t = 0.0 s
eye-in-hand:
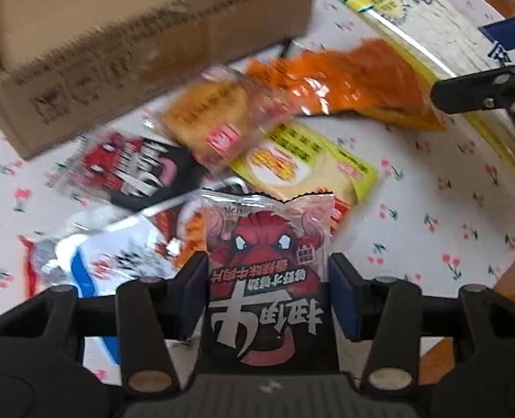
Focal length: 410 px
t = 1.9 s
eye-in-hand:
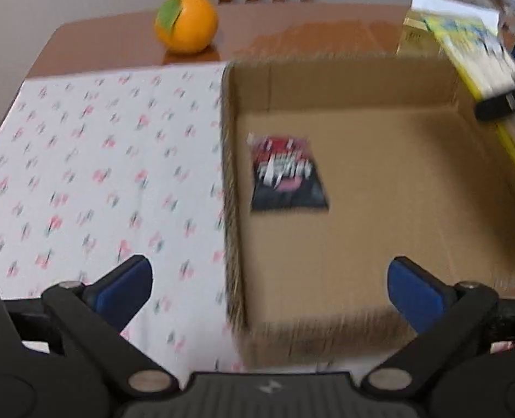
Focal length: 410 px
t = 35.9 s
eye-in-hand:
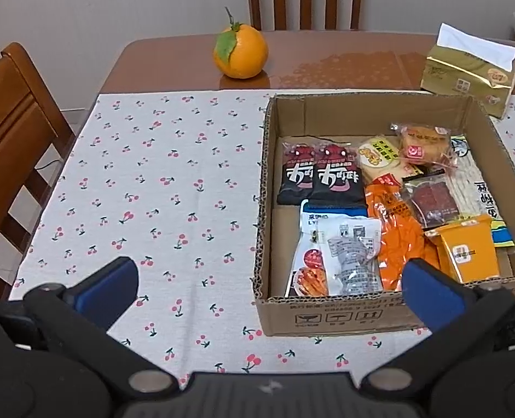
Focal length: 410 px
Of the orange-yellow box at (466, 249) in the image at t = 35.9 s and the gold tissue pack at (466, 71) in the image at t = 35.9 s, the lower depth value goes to the orange-yellow box.
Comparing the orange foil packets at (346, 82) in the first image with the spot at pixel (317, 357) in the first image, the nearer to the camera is the spot at pixel (317, 357) in the first image.
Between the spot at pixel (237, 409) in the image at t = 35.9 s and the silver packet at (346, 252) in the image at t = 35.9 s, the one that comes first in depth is the spot at pixel (237, 409) in the image at t = 35.9 s.
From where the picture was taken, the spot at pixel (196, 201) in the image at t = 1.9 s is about 0.34 metres away.
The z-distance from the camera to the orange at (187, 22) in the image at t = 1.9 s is 0.43 metres.
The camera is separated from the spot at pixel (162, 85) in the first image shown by 0.27 metres.
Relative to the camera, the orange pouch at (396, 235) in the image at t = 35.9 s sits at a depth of 0.36 metres.
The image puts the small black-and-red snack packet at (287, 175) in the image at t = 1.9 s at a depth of 0.31 metres.
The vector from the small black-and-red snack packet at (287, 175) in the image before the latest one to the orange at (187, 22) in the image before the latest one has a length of 0.25 metres.
